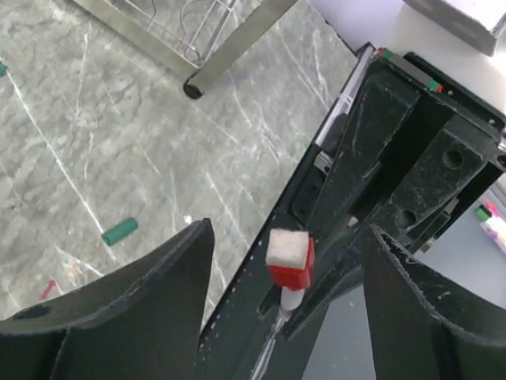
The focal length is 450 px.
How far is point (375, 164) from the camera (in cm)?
18.7
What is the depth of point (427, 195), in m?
0.178
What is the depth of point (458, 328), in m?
0.066
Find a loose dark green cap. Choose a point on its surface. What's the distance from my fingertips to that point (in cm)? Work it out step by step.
Where the fingertips would meet: pixel (287, 233), depth: about 14.9 cm
Loose dark green cap: pixel (119, 232), depth: about 39.0 cm
Forward = object depth - fingertip depth = 39.0 - 14.9 = 24.1 cm
Right of the fingertips: about -15.7 cm
Down from the fingertips: about 2.8 cm
Straight-line distance = sqrt(forward^2 + right^2 + down^2) = sqrt(24.1^2 + (-15.7)^2 + 2.8^2) = 28.9 cm
